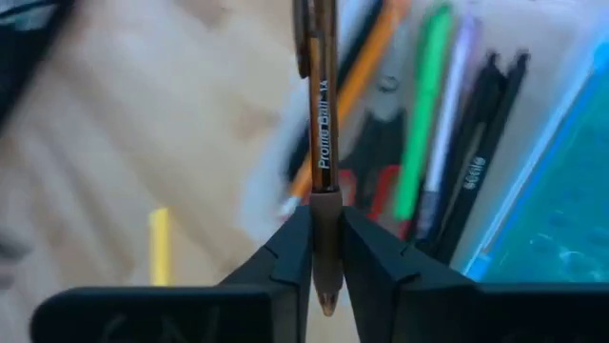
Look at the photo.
Estimate the distance from the camera to the spot at x=540, y=201. Use centimeters. Tell me briefly. Roughly 16.6 cm.
how far between the pale lilac pen at pixel x=447, y=124 and the spot at x=409, y=190
Use centimeters. Tell me briefly. approx 4.5 cm
Is the orange pencil at pixel x=354, y=70 more remote from the camera than the spot at x=159, y=67? (Y/N) N
How much more depth does the spot at x=254, y=227 have than the green pen at pixel x=422, y=105 (centimeters)? Tell me briefly. Something like 4.7 cm.
Which object has the greater depth, the spot at x=416, y=39 or the spot at x=181, y=151? Tell me briefly. The spot at x=181, y=151 is farther.
